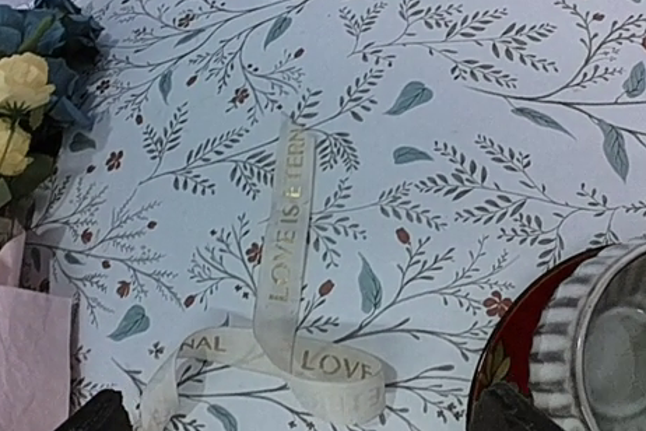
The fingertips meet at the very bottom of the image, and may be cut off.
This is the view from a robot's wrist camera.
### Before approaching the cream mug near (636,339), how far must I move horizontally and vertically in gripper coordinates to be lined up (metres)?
The gripper should go 0.163 m to the right and 0.062 m down.

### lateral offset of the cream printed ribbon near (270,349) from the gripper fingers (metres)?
0.014 m to the left, approximately.

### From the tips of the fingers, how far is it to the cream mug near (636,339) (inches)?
Around 7.3 in, I'd say.

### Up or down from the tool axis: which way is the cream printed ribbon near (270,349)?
The gripper should go down.

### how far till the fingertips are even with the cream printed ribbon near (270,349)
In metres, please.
0.120 m from the fingertips.

